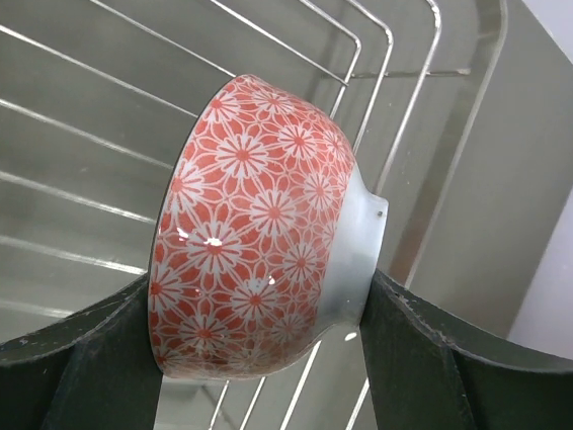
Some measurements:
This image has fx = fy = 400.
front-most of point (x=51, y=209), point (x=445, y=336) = point (x=445, y=336)
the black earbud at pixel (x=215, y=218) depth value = not in view
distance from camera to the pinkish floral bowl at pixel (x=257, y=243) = 104 mm
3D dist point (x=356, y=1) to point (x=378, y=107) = 75 mm
